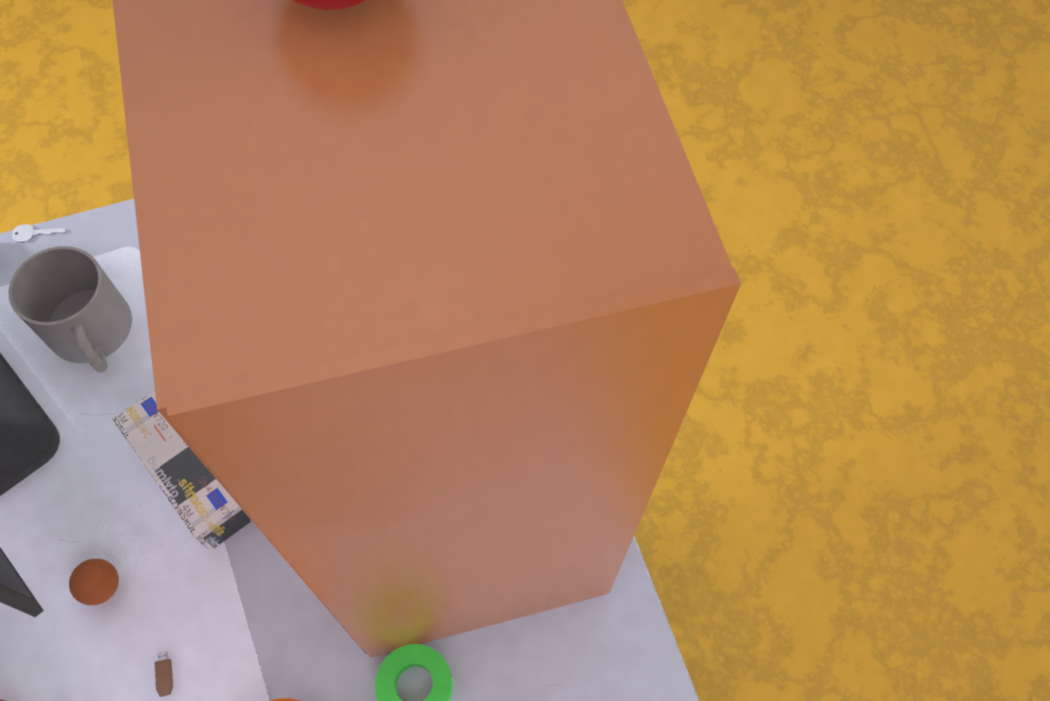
Q: distance camera the plug seen at x=163, y=675
A. 0.824 metres
B. 3.498 metres
C. 1.697 metres
A: A
Q: camera to the mug seen at x=62, y=295 longer than camera to the ball seen at x=93, y=581?
A. No
B. Yes
A: B
Q: camera to point x=101, y=278 distance pls
A. 1.626 metres
B. 0.906 metres
A: B
Q: If I'm looking through this camera, how far away is point x=21, y=282?
A. 9.164 metres
B. 0.917 metres
C. 1.975 metres
D. 4.254 metres
A: B
Q: How far away does point x=27, y=19 sit from the point where this was shot?
A. 4.556 metres
B. 1.312 metres
C. 1.986 metres
D. 3.008 metres
A: C
Q: Which is nearer in depth, point x=395, y=670 or point x=837, y=155?
A. point x=395, y=670
B. point x=837, y=155
A: A
Q: Quick check: how far is the mug seen at x=62, y=295 from point x=837, y=155?
A. 1.416 metres
B. 0.672 metres
A: A
Q: In the actual world, the ball seen at x=93, y=581 is how far from the plug seen at x=163, y=675?
A. 0.099 metres
B. 0.197 metres
A: A
